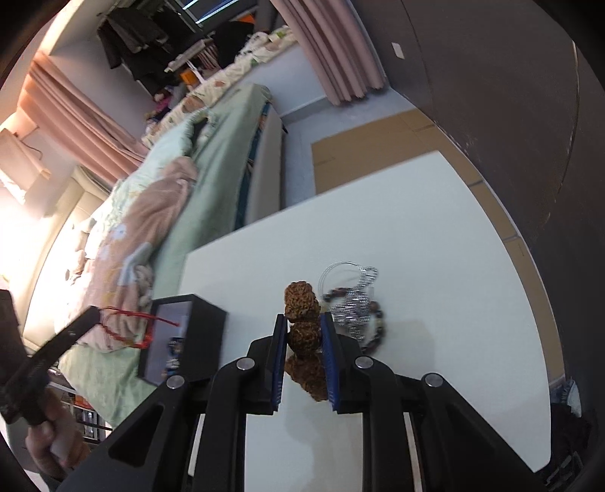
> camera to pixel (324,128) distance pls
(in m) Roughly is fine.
1.31
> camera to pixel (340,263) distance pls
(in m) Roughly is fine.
0.24
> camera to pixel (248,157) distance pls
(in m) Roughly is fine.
0.83
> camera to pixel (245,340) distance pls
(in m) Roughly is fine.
0.25
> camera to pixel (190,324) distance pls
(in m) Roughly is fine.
0.22
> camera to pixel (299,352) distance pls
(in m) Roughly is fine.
0.12
